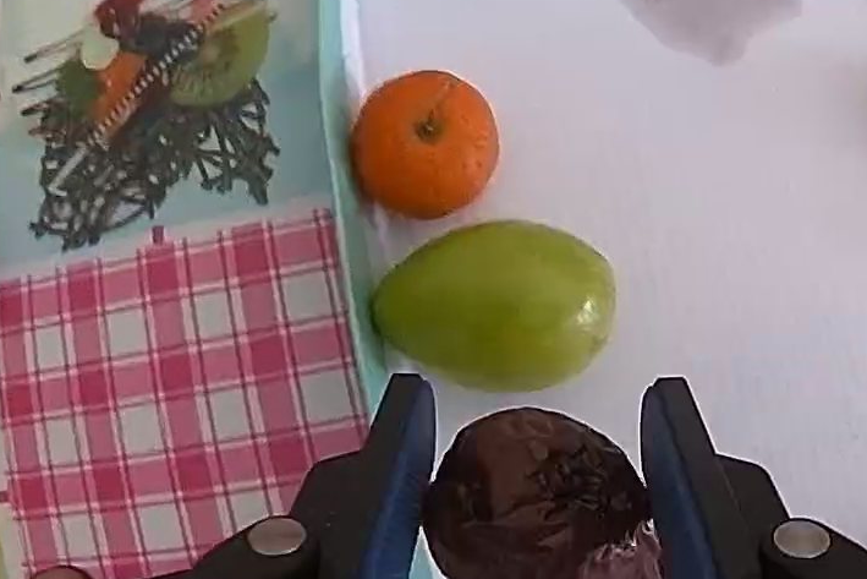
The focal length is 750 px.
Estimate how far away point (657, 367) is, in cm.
18.5
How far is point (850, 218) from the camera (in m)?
0.202
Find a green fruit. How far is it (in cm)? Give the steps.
Location: (495, 304)
Opposite edges: (368, 306), (615, 306)
Size in pixels = 615 − 368 = 247 px
True size ≈ 5.4 cm
Depth = focal length × true size ÷ size in pixels = 750 × 5.4 ÷ 247 = 16.4 cm
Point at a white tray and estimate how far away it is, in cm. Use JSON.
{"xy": [762, 194], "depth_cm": 20.2}
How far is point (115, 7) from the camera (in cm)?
20.8
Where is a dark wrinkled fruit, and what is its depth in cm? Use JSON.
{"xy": [548, 520], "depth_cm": 9.8}
